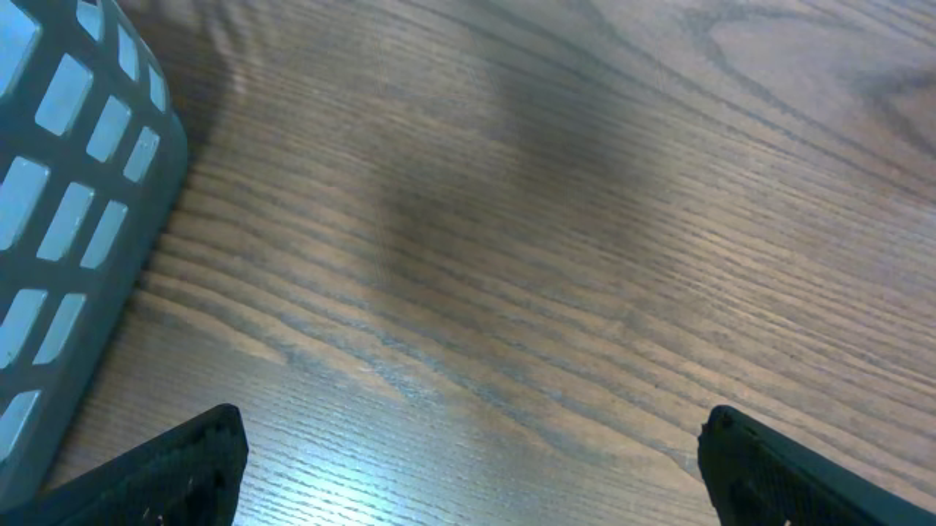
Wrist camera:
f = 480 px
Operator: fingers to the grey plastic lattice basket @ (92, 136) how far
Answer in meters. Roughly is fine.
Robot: roughly 0.16 m
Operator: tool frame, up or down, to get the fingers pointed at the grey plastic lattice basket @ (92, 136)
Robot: up
